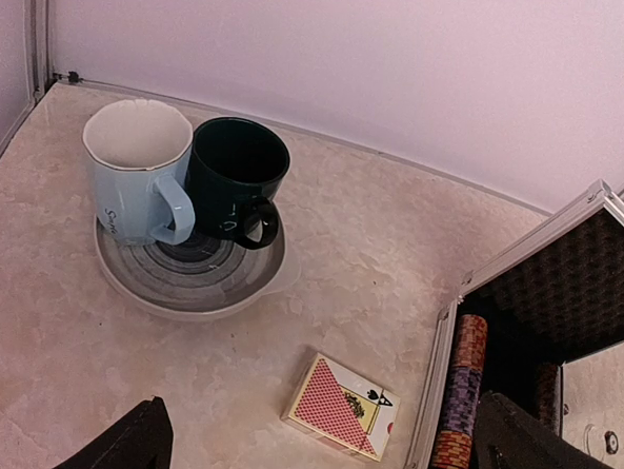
point (393, 306) vs point (36, 362) nearer: Point (36, 362).
point (100, 414) distance to camera: 22.8 centimeters.
proximity winner point (186, 281) vs point (83, 406): Point (83, 406).
point (135, 332) depth estimate: 27.8 centimeters.
distance between point (100, 414) and point (393, 306): 30.8 centimeters.
depth of point (244, 21): 40.9 centimeters.
true distance point (36, 362) to point (244, 21): 43.0 centimeters.
